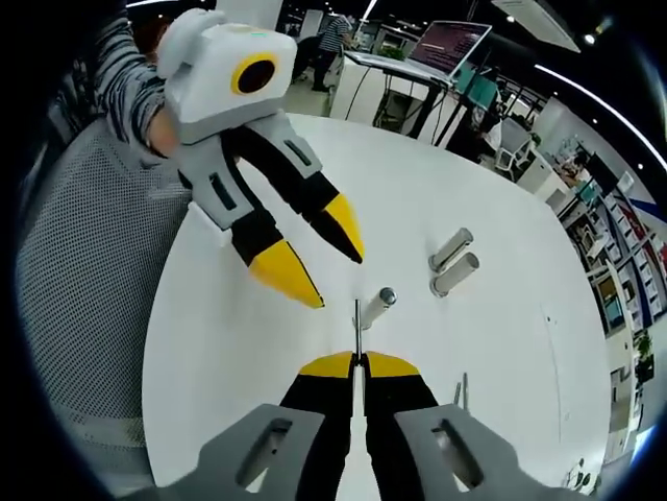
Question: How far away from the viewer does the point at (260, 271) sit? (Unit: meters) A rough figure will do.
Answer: 0.11m

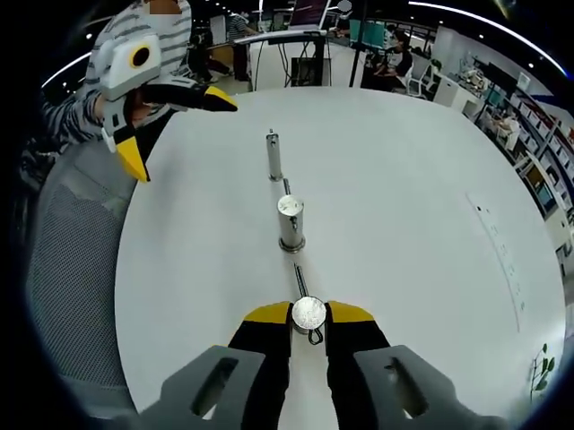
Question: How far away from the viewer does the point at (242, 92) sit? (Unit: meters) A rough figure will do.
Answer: 2.12m

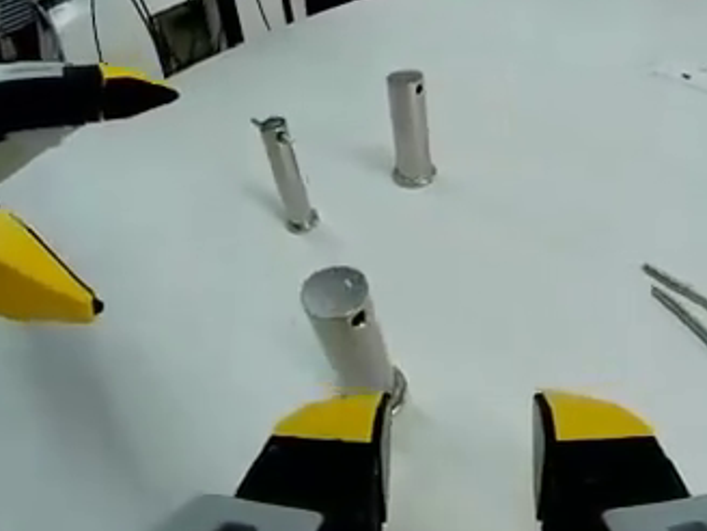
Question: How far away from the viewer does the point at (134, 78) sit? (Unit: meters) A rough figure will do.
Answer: 0.20m

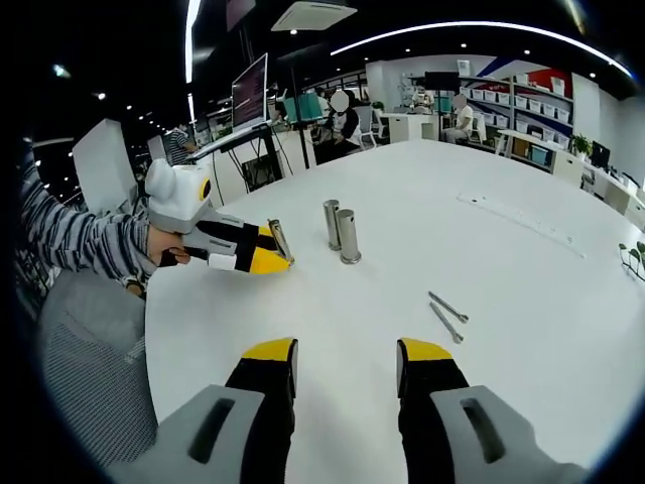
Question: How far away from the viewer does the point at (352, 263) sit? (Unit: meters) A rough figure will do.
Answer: 0.26m

